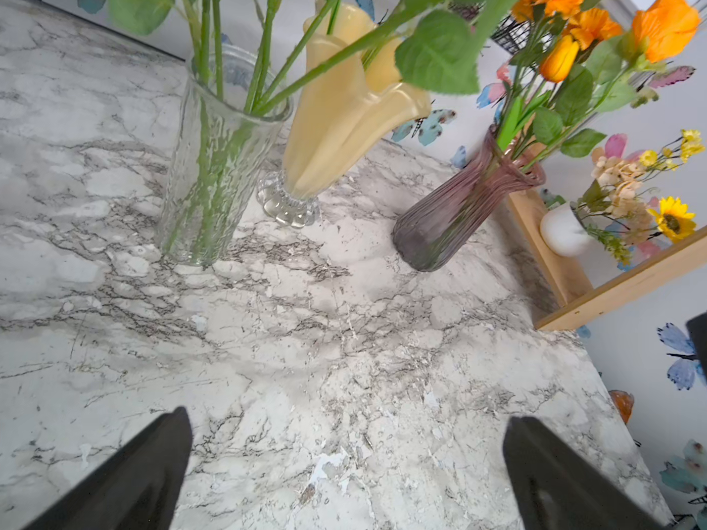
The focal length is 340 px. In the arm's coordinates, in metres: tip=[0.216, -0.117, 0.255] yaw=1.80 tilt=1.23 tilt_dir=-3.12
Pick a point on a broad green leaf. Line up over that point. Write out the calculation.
Broad green leaf: pixel (444, 71)
Spot straight below the gripper: (182, 504)
Offset right in the image ~ 0.025 m
Offset up in the image ~ 0.137 m
Image right, in the arm's axes = (cos(yaw), sin(yaw)) = (cos(1.80), sin(1.80)) = (-0.227, 0.974)
Image up, in the arm's axes = (-sin(yaw), cos(yaw)) = (-0.974, -0.227)
Move = offset right * image right + offset up * image up = 0.025 * (-0.227, 0.974) + 0.137 * (-0.974, -0.227) = (-0.139, -0.007) m
Target = tip + move = (0.216, -0.117) + (-0.139, -0.007) = (0.077, -0.124) m
Distance to move = sqrt((-0.139)**2 + (-0.007)**2) = 0.139 m
Lined up before moving (within 0.02 m)? 0.139 >= 0.02, so no
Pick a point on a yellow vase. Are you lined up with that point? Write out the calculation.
Yellow vase: pixel (357, 102)
Spot straight below the gripper: (182, 504)
Offset right in the image ~ 0.033 m
Offset up in the image ~ 0.255 m
Image right, in the arm's axes = (cos(yaw), sin(yaw)) = (cos(1.80), sin(1.80)) = (-0.227, 0.974)
Image up, in the arm's axes = (-sin(yaw), cos(yaw)) = (-0.974, -0.227)
Move = offset right * image right + offset up * image up = 0.033 * (-0.227, 0.974) + 0.255 * (-0.974, -0.227) = (-0.256, -0.026) m
Target = tip + move = (0.216, -0.117) + (-0.256, -0.026) = (-0.040, -0.143) m
Distance to move = sqrt((-0.256)**2 + (-0.026)**2) = 0.257 m
Lined up (within 0.02 m)? 0.257 >= 0.02, so no
